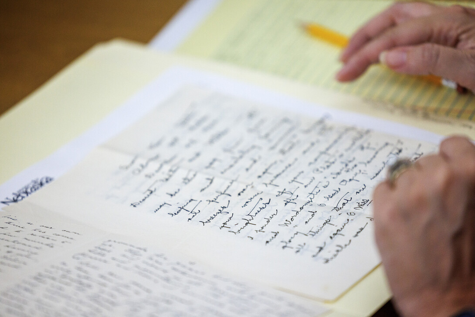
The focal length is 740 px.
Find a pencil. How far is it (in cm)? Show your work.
Pixel: (344, 42)
Opposite edges: (302, 25), (465, 91)
Span in pixels = sqrt((465 - 302)**2 + (91 - 25)**2) = 176 px
Physical span ~ 15.5 cm
Depth = focal length * physical span / span in pixels = 740 * 15.5 / 176 = 65.2 cm
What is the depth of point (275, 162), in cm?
51.9
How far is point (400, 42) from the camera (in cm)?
56.3
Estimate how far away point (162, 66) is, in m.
0.619
